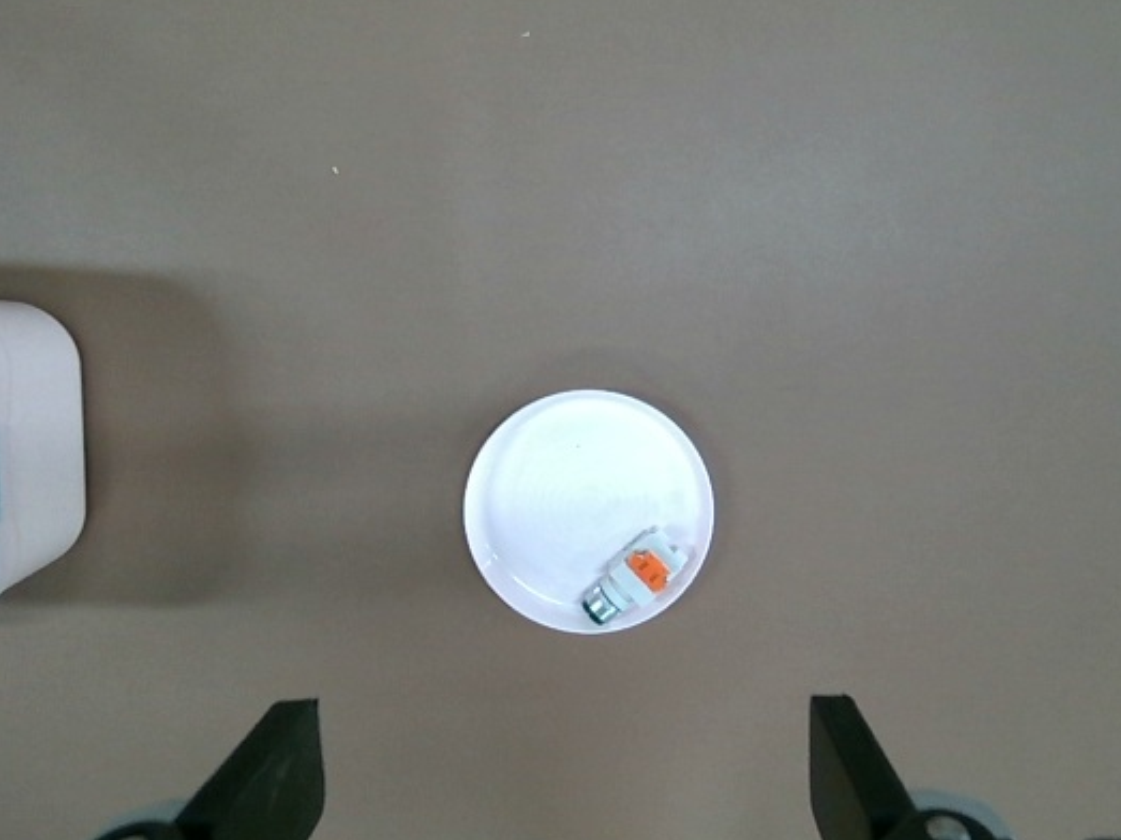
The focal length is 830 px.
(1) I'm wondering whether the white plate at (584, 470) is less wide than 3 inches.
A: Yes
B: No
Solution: B
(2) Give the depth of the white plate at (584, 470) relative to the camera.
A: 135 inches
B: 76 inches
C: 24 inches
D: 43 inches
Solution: C
